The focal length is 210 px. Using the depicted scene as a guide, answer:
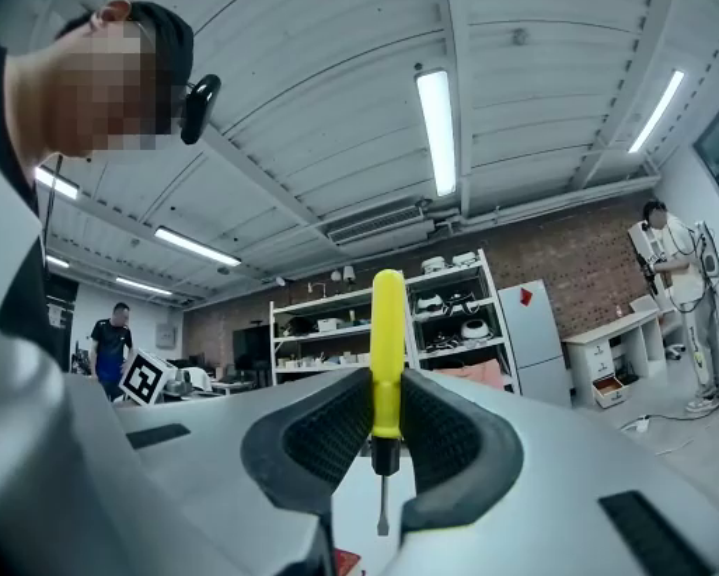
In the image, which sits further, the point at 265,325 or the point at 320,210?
the point at 265,325

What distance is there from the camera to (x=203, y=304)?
5257mm

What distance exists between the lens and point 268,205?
2.429 m

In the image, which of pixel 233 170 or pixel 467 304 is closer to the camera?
pixel 233 170

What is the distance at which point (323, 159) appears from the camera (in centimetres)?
185.2

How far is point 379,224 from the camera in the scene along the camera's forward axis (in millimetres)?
2626

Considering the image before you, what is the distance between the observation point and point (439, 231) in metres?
2.882

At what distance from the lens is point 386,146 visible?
1.739 meters

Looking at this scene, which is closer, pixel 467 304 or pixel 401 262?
pixel 467 304

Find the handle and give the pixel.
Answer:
(387,334)

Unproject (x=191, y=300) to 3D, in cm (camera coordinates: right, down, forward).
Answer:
(-498.5, 46.6, 556.6)

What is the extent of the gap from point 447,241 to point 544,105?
213.5 centimetres

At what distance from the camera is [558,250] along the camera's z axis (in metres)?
2.196

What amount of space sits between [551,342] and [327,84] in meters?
3.058

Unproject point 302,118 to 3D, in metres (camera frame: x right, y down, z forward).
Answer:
(-0.506, -1.354, 1.402)

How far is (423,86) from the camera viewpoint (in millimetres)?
893

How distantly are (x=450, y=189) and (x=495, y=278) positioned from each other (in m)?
1.475

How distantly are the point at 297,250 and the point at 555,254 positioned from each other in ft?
13.354
